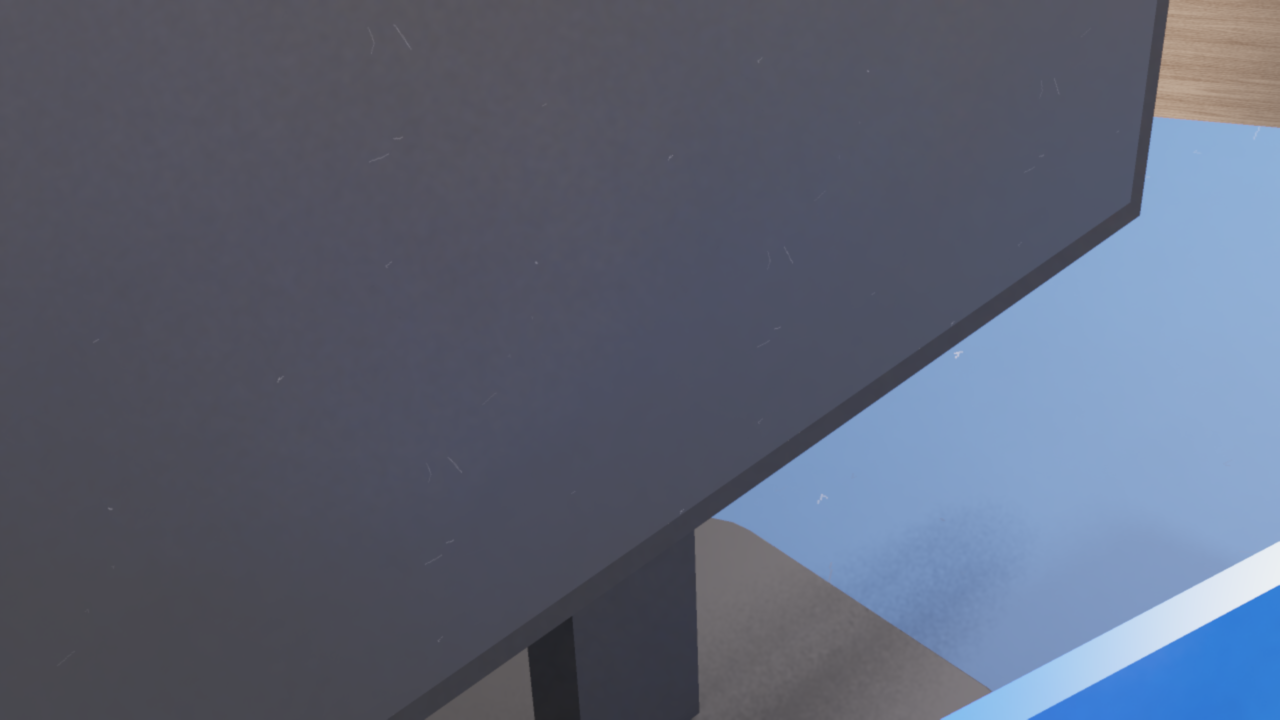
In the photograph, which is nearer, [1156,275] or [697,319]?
[697,319]

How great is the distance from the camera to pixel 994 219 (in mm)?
726

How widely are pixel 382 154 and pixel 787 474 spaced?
0.393 metres

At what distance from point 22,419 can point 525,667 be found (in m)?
0.340

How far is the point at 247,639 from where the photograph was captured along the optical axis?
546 millimetres

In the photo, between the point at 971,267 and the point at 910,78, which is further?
the point at 971,267

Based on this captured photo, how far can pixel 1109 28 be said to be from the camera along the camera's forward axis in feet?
2.374

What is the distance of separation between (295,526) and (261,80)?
0.420ft

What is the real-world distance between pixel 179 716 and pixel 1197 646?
0.986 ft

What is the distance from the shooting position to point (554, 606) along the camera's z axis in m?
0.641

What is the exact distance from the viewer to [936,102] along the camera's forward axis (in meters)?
0.667

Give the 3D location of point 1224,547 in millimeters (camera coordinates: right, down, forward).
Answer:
(229, 73, 822)

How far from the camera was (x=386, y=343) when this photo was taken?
534 mm

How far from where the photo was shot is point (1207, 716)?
2.166ft

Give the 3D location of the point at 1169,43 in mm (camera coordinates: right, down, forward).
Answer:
(693, -414, 2750)

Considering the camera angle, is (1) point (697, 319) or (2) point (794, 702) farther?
(2) point (794, 702)

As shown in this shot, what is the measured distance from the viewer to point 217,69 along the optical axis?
45.7cm

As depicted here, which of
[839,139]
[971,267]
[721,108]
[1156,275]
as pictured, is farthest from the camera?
[1156,275]

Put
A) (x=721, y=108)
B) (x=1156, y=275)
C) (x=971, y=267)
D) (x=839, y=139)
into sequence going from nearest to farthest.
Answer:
(x=721, y=108), (x=839, y=139), (x=971, y=267), (x=1156, y=275)

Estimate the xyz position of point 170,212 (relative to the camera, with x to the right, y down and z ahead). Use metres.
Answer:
(-0.104, -0.033, 0.465)

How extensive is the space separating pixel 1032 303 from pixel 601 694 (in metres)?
0.341

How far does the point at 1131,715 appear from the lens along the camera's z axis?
2.077ft

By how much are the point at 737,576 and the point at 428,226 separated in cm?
31.6
